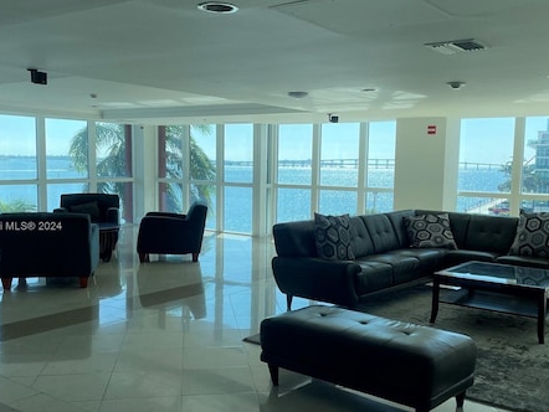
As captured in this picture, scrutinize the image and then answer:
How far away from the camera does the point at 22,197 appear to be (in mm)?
10689

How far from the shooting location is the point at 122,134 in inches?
494

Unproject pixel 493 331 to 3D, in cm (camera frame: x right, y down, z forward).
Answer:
(195, 112, 479)

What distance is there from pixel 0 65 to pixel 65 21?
2.10 metres

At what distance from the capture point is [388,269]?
5.58 m

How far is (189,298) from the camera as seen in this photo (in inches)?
234

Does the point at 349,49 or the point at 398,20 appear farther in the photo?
the point at 349,49

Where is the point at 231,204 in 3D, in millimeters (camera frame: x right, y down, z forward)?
(-879, -33, 11518)

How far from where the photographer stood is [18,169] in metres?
10.6

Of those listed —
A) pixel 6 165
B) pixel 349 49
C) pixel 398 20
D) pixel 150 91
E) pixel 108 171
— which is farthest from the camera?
pixel 108 171

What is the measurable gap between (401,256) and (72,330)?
136 inches

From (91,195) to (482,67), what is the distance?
7.09 metres

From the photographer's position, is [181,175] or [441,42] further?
[181,175]

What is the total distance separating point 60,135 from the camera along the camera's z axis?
36.9 ft

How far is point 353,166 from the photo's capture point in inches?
404

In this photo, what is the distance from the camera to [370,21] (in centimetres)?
305

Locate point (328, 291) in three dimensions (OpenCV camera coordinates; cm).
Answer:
(52, 82, 530)

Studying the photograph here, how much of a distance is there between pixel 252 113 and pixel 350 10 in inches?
224

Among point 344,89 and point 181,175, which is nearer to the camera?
point 344,89

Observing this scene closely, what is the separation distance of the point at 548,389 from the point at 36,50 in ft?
14.2

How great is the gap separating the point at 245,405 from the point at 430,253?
148 inches

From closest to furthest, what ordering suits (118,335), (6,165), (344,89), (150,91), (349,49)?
1. (349,49)
2. (118,335)
3. (344,89)
4. (150,91)
5. (6,165)

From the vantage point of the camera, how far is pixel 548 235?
6178mm
